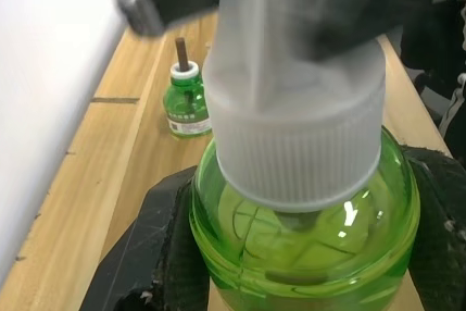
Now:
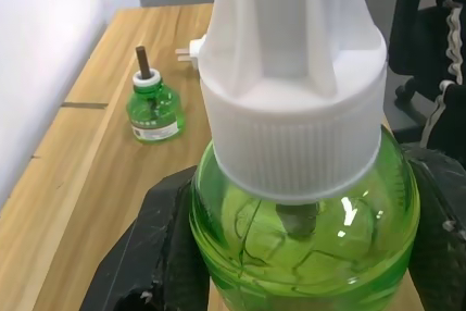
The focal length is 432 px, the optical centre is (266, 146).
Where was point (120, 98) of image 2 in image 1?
[150, 93]
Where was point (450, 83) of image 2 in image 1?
out of view
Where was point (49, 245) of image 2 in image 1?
[94, 242]
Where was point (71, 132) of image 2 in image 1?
[105, 127]
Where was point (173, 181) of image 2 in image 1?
on the gripper
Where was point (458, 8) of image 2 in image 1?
out of view
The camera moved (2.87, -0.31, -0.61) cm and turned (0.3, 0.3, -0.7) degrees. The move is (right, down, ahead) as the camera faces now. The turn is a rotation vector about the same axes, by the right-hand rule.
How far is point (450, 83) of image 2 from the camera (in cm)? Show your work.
Same point in image 1: out of view, so can't triangulate
Depth by eye ≈ 81.8 cm
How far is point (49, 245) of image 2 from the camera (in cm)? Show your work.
Same point in image 1: (94, 242)
Lens distortion: small
Without the rotation = (94, 242) rotated by (-0.3, -0.3, 0.7) degrees = (90, 242)
Parallax in x = 90 - 49 = 41 px
Pixels from centre = 90 - 266 = -176 px
Depth = (focal length * move right - pixels from centre * move ahead) / parallax = (432 * 2.87 - (-176) * (-0.61)) / 41 = (1239.84 - 107.36) / 41 = 1132.48 / 41 = 27.6 cm
